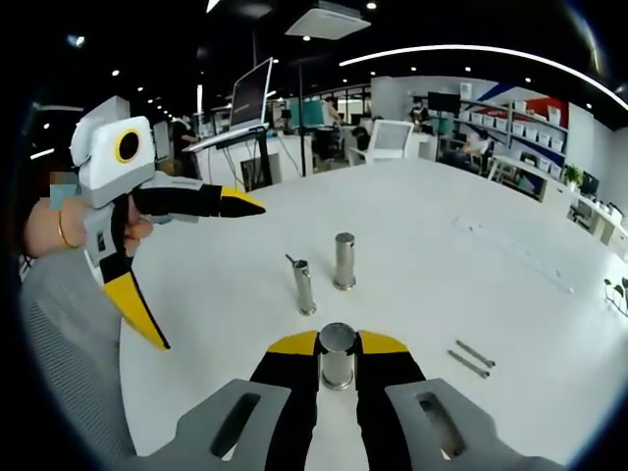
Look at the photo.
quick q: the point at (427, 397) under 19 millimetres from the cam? No.
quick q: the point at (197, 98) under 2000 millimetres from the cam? No.
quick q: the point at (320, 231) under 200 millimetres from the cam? No.
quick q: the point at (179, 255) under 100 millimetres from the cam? No.
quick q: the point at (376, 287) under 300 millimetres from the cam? Yes.
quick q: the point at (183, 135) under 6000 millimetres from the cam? Yes.
